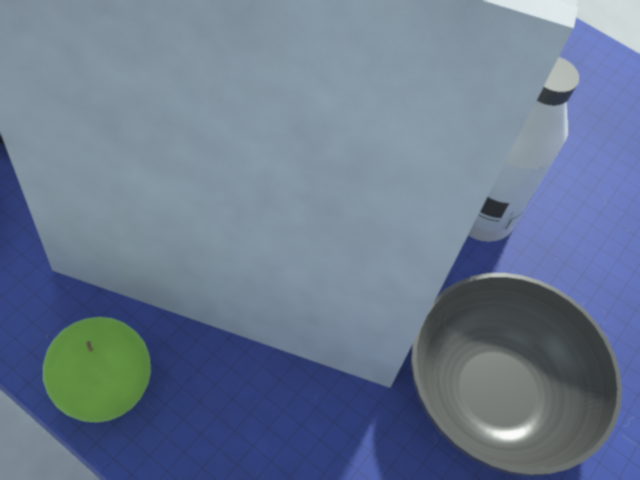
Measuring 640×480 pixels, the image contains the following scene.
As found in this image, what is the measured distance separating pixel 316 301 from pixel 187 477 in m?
0.139

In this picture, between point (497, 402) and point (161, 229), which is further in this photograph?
point (497, 402)

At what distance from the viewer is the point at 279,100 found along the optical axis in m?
0.328

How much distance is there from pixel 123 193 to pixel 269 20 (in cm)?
17.4

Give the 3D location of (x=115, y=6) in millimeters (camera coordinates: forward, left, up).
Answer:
(313, 82, 94)

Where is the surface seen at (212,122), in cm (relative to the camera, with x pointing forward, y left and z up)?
(35.5, 4.9, 5.3)

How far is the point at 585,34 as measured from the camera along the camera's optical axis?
2.420ft

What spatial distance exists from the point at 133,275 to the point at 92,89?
0.178 meters

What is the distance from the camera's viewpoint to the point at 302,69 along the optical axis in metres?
0.309

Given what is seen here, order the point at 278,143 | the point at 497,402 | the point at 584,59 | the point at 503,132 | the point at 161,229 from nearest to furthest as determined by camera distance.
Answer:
the point at 503,132
the point at 278,143
the point at 161,229
the point at 497,402
the point at 584,59

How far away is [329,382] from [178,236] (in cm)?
15.3

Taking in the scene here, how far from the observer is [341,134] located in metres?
0.333

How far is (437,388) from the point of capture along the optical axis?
0.524 meters

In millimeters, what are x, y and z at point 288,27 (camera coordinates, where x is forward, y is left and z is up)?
(293, 12, 80)

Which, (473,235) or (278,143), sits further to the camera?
(473,235)

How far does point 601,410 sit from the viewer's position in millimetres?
506

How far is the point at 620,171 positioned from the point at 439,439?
291mm

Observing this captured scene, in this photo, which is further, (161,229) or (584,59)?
(584,59)

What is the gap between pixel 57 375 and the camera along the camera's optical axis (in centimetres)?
45.7

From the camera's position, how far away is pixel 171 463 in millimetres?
488

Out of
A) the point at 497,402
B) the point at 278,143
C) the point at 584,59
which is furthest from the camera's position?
the point at 584,59

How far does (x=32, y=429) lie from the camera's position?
124.8cm

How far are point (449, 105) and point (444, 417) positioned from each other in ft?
0.891
